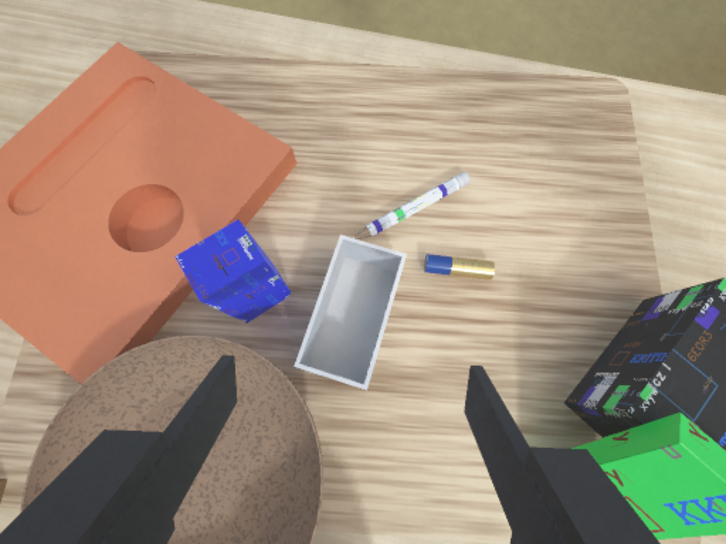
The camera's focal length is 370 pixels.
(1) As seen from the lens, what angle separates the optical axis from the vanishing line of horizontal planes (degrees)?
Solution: 74
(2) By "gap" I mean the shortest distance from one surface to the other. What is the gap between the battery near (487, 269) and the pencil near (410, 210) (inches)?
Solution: 1.3
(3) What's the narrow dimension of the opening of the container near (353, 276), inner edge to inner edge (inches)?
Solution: 1.6
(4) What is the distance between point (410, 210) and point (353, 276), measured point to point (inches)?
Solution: 2.7
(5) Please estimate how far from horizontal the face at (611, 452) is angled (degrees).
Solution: 89
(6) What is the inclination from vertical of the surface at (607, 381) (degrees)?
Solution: 0
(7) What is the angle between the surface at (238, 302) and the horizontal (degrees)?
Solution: 90
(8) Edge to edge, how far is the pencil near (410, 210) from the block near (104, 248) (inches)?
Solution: 3.0
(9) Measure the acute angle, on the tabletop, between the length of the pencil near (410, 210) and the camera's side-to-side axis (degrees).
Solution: 31
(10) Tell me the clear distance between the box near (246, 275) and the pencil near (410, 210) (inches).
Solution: 2.3
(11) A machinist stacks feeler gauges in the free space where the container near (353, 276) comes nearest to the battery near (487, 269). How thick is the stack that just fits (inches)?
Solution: 0.7
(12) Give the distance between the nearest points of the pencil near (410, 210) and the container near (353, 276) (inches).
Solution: 0.4
